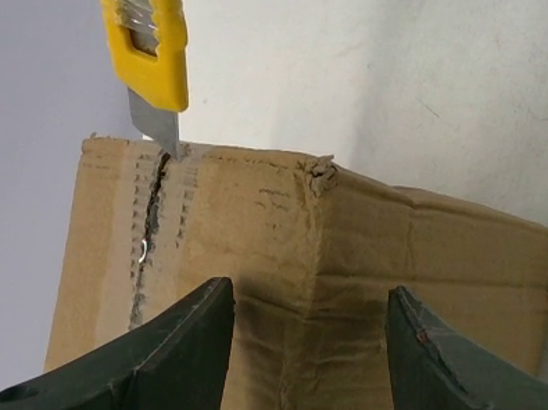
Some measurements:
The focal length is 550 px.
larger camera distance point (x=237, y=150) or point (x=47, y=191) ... point (x=47, y=191)
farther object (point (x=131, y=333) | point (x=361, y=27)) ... point (x=361, y=27)
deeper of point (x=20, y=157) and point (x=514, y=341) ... point (x=20, y=157)
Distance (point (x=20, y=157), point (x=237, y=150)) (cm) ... 40.8
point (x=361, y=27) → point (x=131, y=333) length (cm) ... 31.4
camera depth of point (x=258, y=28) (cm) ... 45.0
